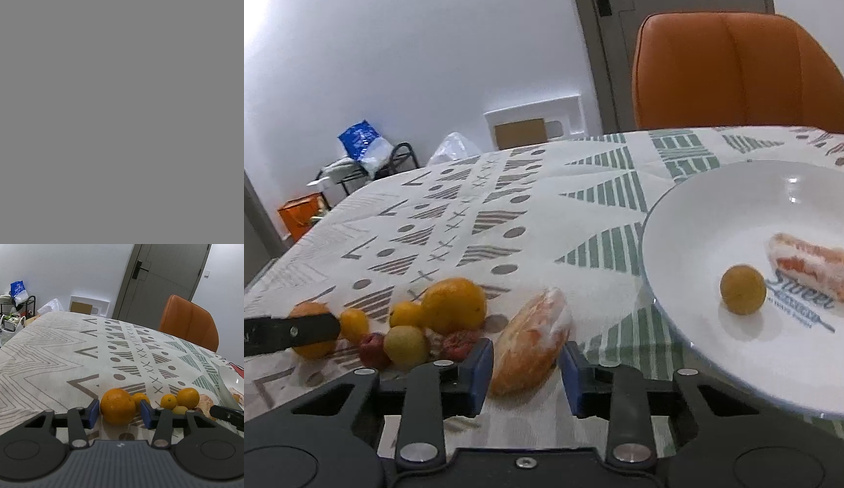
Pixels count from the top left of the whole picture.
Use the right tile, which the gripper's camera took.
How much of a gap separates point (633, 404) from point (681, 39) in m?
0.68

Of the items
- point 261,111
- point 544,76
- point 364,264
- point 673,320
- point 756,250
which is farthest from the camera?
point 261,111

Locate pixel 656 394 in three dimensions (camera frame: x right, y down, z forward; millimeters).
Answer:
(29, 38, 83)

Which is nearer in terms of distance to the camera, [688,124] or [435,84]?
[688,124]

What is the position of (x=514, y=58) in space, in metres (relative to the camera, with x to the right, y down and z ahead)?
(-0.122, -0.839, 1.492)

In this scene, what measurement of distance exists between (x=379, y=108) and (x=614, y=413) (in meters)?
2.03

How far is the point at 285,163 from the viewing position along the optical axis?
198.9 cm

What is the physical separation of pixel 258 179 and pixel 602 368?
2.94 meters

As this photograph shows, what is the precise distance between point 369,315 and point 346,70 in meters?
1.92

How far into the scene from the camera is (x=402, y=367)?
0.19 meters

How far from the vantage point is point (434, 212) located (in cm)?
36.7

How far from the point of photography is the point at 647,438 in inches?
2.34

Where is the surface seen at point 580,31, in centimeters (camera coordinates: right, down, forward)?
(16.7, -91.6, 137.2)

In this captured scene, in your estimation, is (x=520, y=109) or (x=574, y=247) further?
(x=520, y=109)

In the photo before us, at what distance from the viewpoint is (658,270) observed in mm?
177

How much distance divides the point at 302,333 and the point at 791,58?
0.83m

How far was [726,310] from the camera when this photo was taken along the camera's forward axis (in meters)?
0.18

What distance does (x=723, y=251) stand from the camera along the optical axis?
21.0cm

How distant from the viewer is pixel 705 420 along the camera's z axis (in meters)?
0.06

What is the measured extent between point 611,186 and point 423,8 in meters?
1.63

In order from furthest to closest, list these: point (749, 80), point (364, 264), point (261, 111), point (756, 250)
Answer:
point (261, 111), point (749, 80), point (364, 264), point (756, 250)

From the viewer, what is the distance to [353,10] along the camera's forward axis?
4.561 ft

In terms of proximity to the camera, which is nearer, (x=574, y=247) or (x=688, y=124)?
(x=574, y=247)
